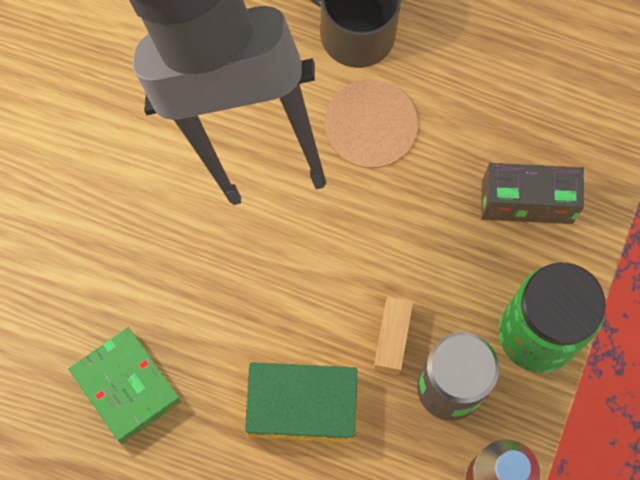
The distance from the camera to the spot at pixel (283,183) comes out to 141 cm.
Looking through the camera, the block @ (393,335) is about 134 cm away.
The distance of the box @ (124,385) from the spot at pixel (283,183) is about 27 cm.
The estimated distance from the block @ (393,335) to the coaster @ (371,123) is 23 cm.
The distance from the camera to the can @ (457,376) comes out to 123 cm.
